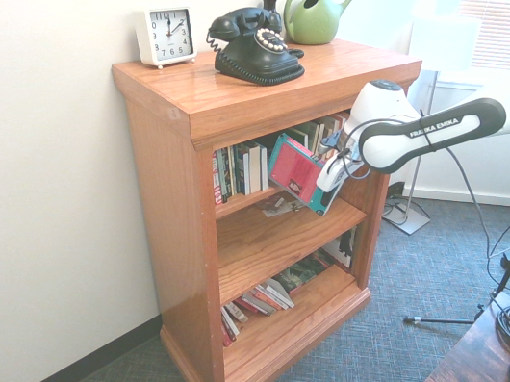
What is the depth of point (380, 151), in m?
0.72
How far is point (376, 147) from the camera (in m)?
0.72
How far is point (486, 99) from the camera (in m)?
0.62
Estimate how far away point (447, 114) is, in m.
0.65
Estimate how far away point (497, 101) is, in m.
0.62
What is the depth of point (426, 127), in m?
0.67
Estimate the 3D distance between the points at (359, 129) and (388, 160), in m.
0.14
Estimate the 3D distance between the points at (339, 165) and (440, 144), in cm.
23.6
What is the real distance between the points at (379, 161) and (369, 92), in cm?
15.7
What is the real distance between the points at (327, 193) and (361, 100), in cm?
26.9
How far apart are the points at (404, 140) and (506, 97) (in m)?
0.17
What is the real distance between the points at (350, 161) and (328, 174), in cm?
6.3
